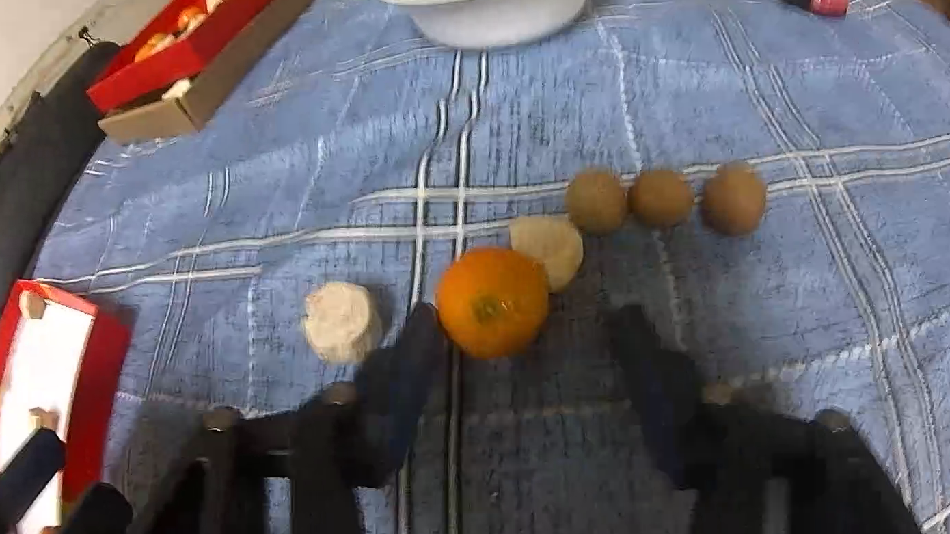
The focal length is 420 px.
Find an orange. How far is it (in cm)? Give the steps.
Position in the image: (495, 292)
Edge pixels: (436, 303), (548, 303)
Size in pixels = 548 - 436 = 112 px
True size ≈ 3.1 cm
Distance from the camera = focal length · true size / size in pixels = 420 · 3.1 / 112 = 11.6 cm
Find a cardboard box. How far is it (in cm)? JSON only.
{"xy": [191, 107], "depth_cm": 24.9}
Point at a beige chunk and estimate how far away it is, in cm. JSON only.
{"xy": [343, 329], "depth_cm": 12.2}
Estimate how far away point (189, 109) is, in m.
0.248
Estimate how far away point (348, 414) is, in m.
0.072
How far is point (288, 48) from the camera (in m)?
0.311
